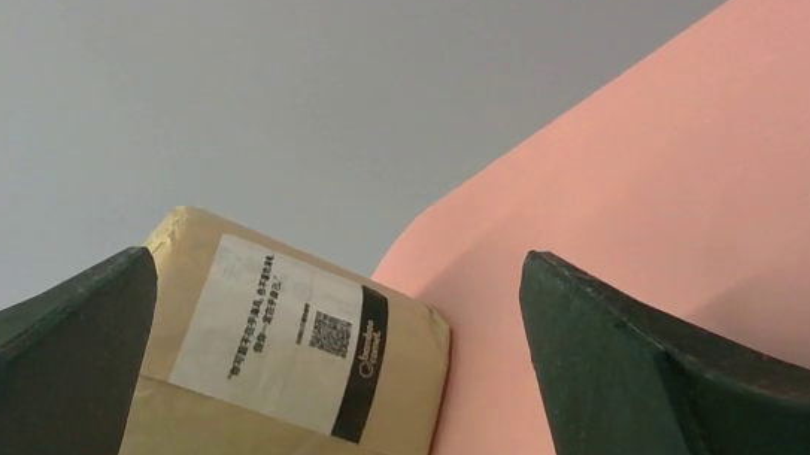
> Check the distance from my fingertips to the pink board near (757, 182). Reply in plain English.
4.0 inches, roughly.
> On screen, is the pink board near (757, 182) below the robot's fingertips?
No.
